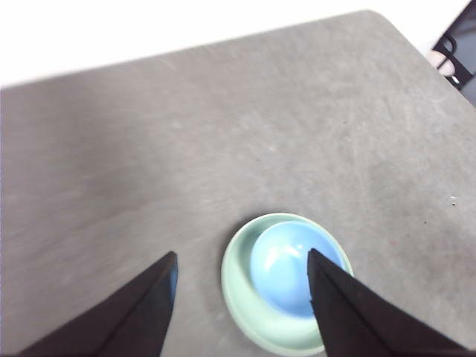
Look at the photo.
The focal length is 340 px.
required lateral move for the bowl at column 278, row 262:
right
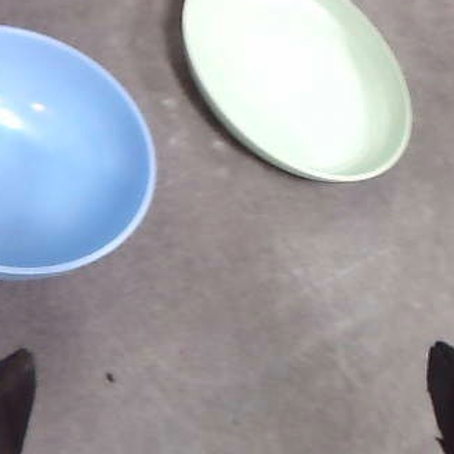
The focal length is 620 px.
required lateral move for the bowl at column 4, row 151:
left
